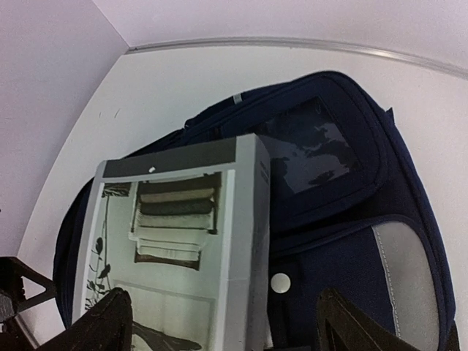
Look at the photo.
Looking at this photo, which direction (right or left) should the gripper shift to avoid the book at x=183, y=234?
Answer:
right
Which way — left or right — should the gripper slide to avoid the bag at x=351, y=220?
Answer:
left
